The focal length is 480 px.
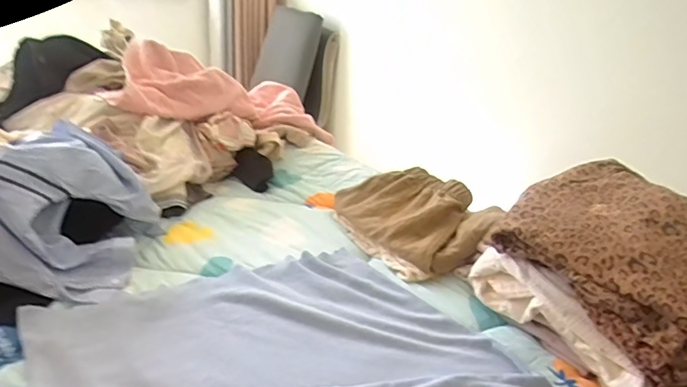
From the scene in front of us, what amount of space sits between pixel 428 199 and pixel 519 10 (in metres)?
0.809

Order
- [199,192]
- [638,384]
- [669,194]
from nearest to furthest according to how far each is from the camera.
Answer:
[638,384] → [669,194] → [199,192]

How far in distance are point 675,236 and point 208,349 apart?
0.584 metres

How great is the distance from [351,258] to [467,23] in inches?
48.07

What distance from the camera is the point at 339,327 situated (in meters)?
0.632

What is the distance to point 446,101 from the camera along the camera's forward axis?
202.9 centimetres

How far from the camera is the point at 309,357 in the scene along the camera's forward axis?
0.587m

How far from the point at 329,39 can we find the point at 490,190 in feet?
3.624

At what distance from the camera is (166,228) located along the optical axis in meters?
0.870

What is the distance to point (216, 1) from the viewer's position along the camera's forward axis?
255.4cm

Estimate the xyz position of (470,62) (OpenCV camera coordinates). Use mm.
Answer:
(481, -495, 1810)

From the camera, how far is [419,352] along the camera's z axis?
1.953ft

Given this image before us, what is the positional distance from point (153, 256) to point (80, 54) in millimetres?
586

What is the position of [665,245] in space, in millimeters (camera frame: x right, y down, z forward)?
(381, 61, 565)

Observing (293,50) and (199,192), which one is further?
(293,50)

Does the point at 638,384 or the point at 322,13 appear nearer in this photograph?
the point at 638,384

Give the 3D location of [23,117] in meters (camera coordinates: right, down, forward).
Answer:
(-0.681, -0.161, 1.022)

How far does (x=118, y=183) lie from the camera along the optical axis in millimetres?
794

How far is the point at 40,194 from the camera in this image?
0.687 meters

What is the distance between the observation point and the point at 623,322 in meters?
0.543

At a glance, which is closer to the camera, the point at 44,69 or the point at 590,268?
the point at 590,268

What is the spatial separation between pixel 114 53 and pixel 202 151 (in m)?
0.346

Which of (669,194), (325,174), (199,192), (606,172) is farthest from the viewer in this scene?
(325,174)
